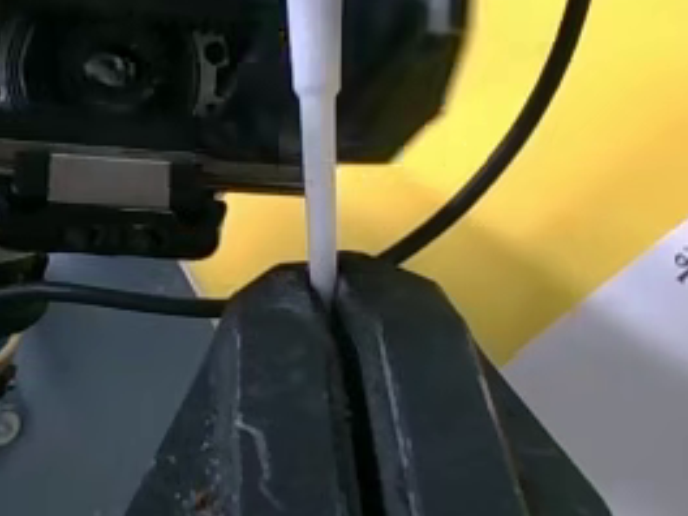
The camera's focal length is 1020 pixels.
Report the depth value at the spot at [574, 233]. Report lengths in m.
roughly 0.291 m
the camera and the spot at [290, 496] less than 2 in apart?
no
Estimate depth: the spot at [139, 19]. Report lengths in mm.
roughly 157 mm
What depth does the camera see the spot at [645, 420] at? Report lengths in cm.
roughly 23.9 cm
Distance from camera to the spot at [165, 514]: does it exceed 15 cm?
no
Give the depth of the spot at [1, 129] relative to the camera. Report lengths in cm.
roughly 14.9 cm
